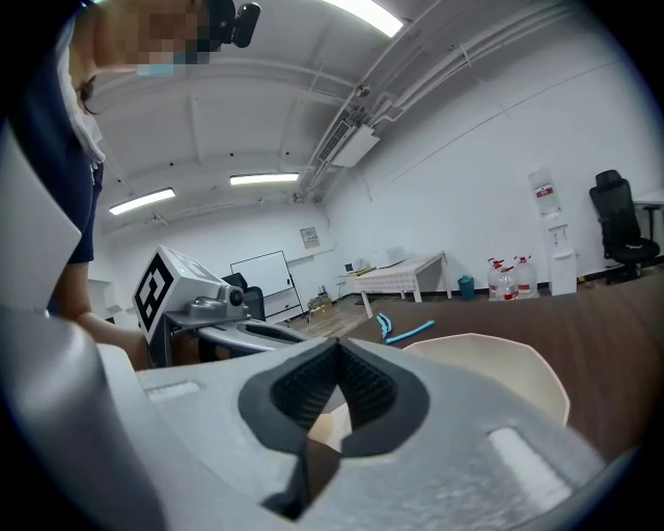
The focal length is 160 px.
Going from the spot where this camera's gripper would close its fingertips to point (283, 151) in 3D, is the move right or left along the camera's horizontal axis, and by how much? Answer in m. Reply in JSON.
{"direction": "left", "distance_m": 0.999}

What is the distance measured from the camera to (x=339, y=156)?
262.7 cm

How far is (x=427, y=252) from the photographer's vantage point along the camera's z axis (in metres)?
2.391

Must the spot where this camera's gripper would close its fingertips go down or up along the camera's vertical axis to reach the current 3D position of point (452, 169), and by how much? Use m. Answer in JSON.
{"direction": "up", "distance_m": 1.365}

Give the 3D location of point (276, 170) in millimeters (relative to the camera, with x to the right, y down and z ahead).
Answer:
(-1322, -2076, 3179)

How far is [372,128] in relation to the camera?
2.159 metres

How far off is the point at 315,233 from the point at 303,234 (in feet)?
1.290

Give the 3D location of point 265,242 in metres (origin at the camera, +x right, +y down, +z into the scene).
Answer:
(-1.751, -0.496, 3.766)

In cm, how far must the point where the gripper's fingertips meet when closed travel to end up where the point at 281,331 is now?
8.7

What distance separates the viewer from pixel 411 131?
6.645ft

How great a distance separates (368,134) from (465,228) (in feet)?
7.018

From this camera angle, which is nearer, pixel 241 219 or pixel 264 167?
pixel 264 167

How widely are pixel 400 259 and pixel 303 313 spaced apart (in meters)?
2.653

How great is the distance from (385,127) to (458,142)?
142.9 centimetres

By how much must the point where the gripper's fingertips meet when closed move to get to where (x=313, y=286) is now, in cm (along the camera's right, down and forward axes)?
(-55.5, 62.1, 409.4)

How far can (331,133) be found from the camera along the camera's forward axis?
232.4 centimetres

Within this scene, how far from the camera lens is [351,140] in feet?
7.512

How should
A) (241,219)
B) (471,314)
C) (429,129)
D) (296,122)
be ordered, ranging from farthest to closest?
(241,219) → (296,122) → (429,129) → (471,314)

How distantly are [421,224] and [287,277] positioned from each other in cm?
300.4

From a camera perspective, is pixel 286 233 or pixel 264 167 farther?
pixel 286 233

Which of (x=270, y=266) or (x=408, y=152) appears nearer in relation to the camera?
(x=408, y=152)

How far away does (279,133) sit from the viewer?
227.4 cm

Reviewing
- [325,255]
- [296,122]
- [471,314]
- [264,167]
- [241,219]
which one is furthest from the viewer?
[325,255]

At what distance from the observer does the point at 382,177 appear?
2.796 metres

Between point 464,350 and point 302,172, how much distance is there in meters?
3.792

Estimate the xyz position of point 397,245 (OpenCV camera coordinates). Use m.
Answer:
(1.199, -0.315, 2.871)

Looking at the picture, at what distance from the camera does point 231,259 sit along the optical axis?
10.814 ft
